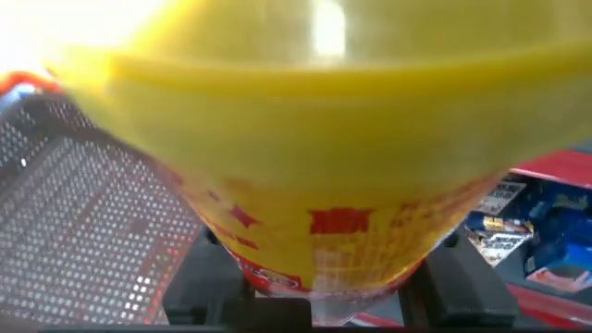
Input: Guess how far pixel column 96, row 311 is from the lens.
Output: 0.369 metres.
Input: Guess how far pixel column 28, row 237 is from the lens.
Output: 0.420 metres.
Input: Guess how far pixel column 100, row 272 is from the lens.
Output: 0.396 metres.
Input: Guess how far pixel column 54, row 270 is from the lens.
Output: 0.395 metres.
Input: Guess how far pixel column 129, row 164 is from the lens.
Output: 0.503 metres.
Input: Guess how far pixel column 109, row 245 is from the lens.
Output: 0.418 metres.
